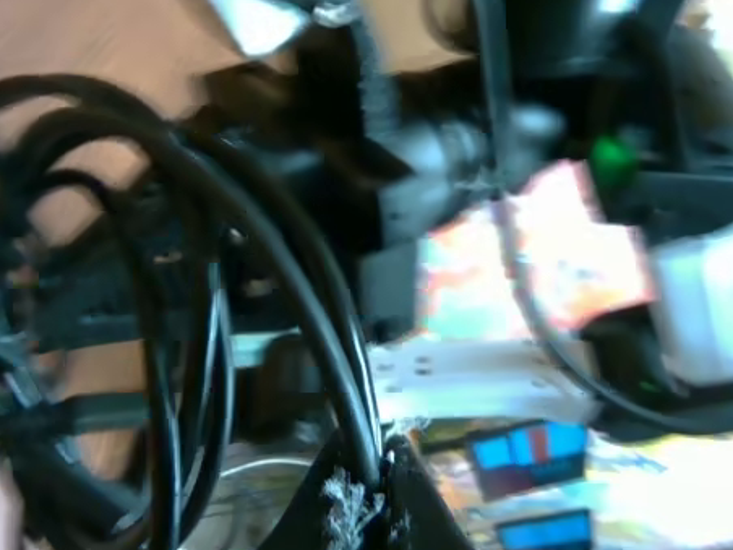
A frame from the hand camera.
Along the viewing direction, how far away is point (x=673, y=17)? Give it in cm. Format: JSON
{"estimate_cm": 16.5}
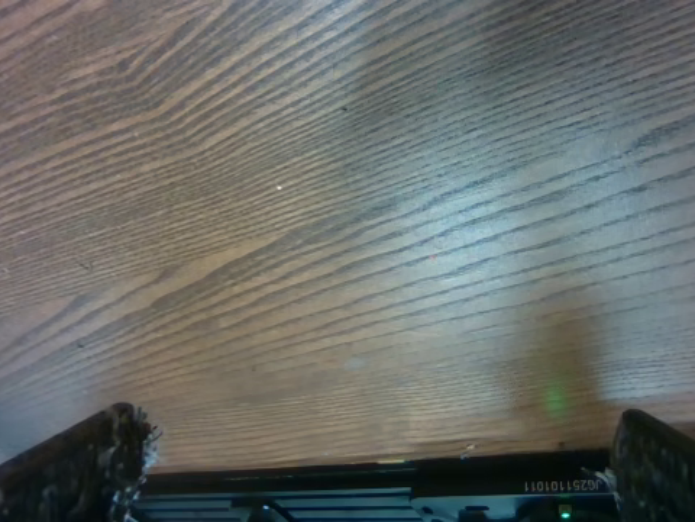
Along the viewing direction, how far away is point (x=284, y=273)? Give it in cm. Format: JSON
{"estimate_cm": 23.9}
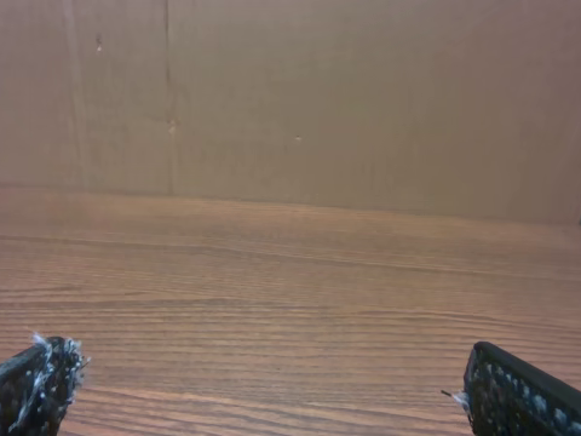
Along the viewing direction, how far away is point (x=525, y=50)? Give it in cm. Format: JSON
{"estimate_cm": 56.0}
